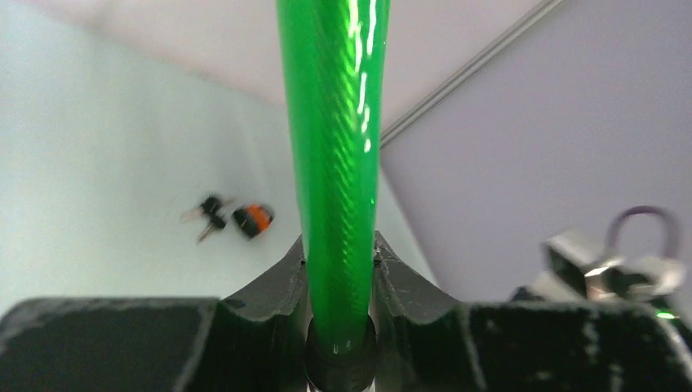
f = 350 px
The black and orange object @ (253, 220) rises 0.023m from the table.
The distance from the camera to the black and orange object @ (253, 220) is 0.498m.
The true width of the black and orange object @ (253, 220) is 0.045m.
